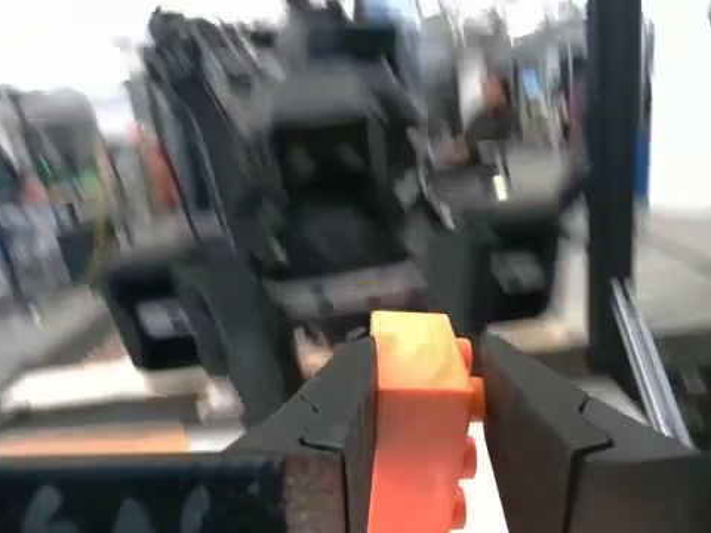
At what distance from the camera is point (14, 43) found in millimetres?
4127

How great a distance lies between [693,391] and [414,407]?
526 millimetres

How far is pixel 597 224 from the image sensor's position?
0.44 m

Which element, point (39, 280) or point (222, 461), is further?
point (39, 280)

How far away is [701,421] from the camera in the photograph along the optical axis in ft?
1.58

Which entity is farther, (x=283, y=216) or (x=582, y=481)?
(x=283, y=216)

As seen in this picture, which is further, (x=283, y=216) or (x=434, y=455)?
(x=283, y=216)

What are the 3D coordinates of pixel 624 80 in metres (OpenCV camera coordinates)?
(0.228, -0.158, 0.392)

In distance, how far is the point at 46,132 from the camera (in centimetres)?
428.0

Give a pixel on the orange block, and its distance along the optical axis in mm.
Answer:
(424, 400), 89 mm

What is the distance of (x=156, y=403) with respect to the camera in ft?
1.89

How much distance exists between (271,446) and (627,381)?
49.8cm

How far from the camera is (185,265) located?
190mm

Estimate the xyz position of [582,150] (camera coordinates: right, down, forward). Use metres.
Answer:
(0.208, -0.106, 0.425)

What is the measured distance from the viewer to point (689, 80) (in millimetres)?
3332

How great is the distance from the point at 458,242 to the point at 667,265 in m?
3.28

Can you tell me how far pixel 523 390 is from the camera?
0.07 meters
